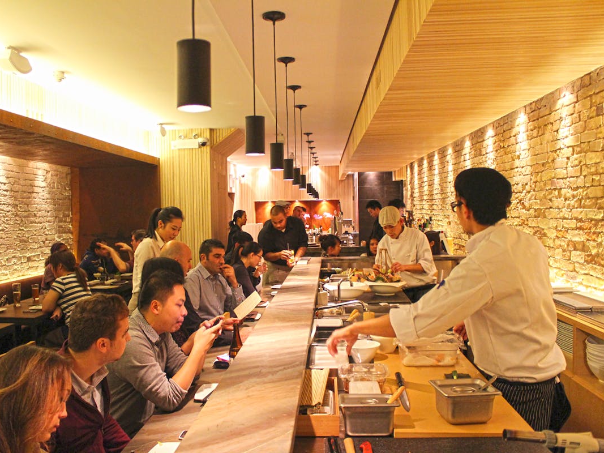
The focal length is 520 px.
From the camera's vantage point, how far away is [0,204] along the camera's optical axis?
7115 millimetres

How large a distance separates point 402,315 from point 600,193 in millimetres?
2673

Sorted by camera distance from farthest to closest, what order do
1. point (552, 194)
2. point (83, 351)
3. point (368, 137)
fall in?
point (368, 137)
point (552, 194)
point (83, 351)

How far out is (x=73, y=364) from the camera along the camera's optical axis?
1984mm

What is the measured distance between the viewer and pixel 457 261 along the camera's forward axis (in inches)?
286

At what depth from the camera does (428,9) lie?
2620 millimetres

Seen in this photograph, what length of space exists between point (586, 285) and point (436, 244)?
10.7ft

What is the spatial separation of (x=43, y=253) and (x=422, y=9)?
24.1 ft

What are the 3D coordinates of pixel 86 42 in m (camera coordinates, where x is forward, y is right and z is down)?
(5.01, -2.08, -1.78)

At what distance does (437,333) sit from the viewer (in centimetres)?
201

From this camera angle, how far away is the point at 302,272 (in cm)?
451

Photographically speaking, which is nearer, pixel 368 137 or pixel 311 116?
pixel 368 137

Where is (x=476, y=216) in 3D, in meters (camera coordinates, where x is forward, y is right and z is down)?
(2.18, 0.72, -0.04)

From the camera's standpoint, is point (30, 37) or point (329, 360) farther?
point (30, 37)

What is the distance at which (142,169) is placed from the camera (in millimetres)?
9949

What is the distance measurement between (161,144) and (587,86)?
7.84 metres

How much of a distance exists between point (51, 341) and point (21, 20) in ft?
9.94

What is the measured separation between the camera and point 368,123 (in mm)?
6017

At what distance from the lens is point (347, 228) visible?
50.3 feet

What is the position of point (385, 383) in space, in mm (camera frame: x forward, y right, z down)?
(2199, 350, 655)

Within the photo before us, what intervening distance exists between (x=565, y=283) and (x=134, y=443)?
389cm

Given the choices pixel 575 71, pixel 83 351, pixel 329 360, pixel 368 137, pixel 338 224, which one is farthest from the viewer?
pixel 338 224

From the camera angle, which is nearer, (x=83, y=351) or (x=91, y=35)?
(x=83, y=351)
